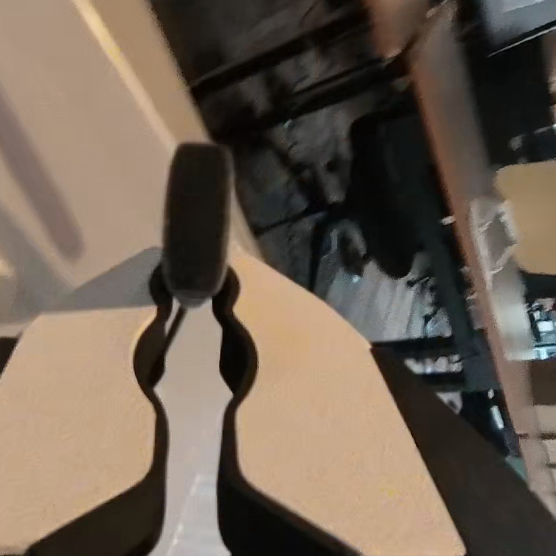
Comparing how far the surface at (191, 248) and the surface at (196, 379) are from the camera, the farther is the surface at (196, 379).
When the slim grey USB hub at (199, 215) and the surface at (445, 261) are compared by camera distance, the farther is the surface at (445, 261).
The surface at (296, 48) appears at a camera distance of 1724 mm.
distance from the slim grey USB hub at (199, 215) to the surface at (58, 433) is roughly 44 mm
The range from the camera to the surface at (538, 457) is 2077 mm.
